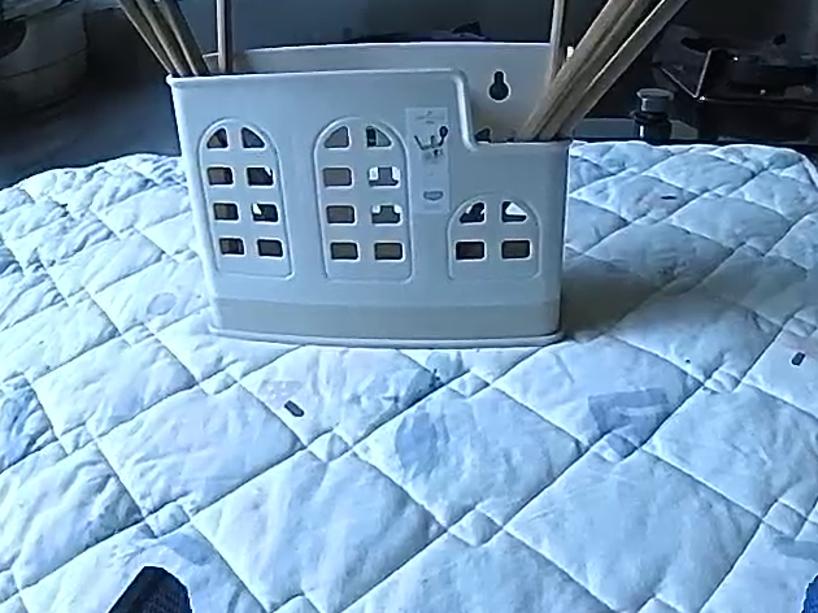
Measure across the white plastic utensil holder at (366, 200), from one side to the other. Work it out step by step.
Physical size ~ 16.0 cm
Edges: (365, 44), (375, 344)
Size in the image = sqrt((375 - 365)**2 + (344 - 44)**2) = 300 px
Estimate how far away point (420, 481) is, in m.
0.33
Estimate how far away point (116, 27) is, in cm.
108.3
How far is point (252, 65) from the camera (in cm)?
39.8
